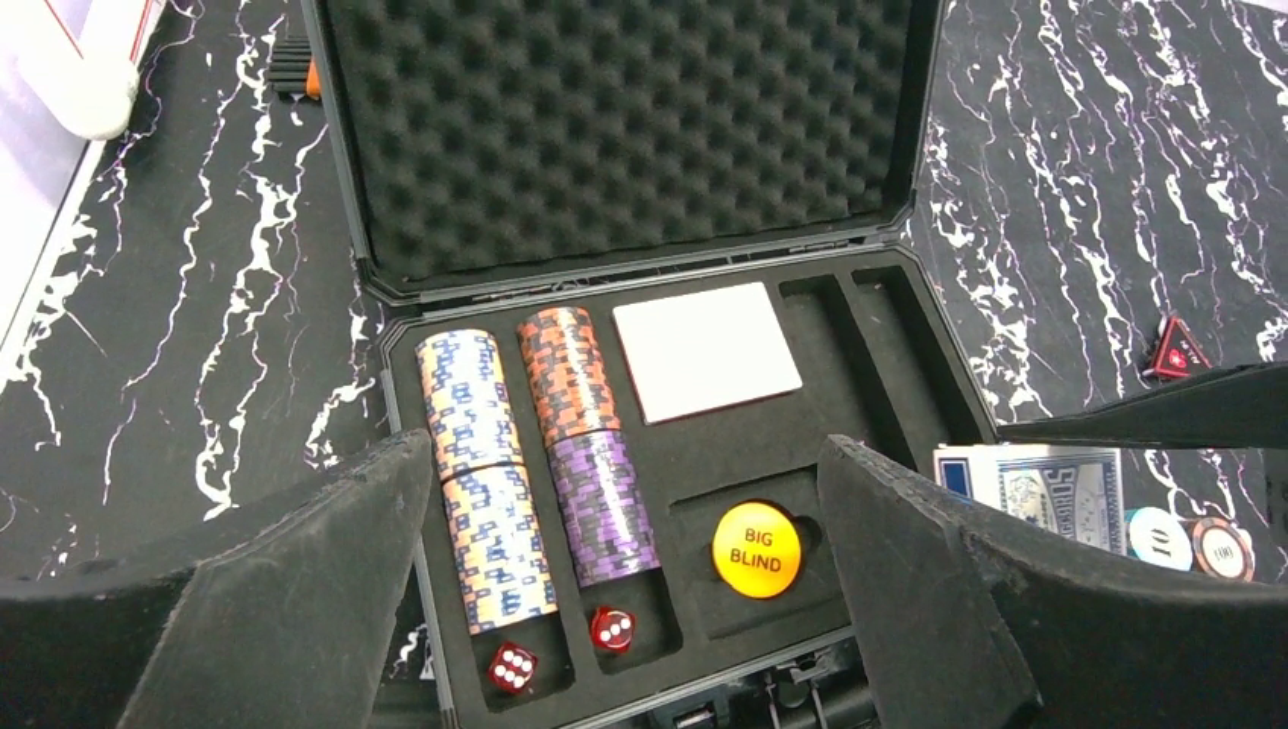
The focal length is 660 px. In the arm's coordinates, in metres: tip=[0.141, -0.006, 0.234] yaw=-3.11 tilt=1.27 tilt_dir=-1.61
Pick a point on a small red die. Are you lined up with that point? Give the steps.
Small red die: at (512, 669)
Where the gripper would land if lowered straight down: (544, 543)
Gap right in the image ≈ -0.010 m
Gap up in the image ≈ -0.054 m
Image right, in the arm's axes = (cos(yaw), sin(yaw)) = (cos(-3.11), sin(-3.11)) = (-1.000, -0.032)
Image up, in the arm's axes = (-sin(yaw), cos(yaw)) = (0.032, -1.000)
Move = gap right × image right + gap up × image up = -0.010 × (-1.000, -0.032) + (-0.054) × (0.032, -1.000) = (0.008, 0.054) m
New position = tip + move = (0.141, -0.006) + (0.008, 0.054) = (0.149, 0.048) m
Length of the move = √(0.008² + 0.054²) = 0.055 m
Lined up (within 0.02 m)? 0.055 ≥ 0.02, so no
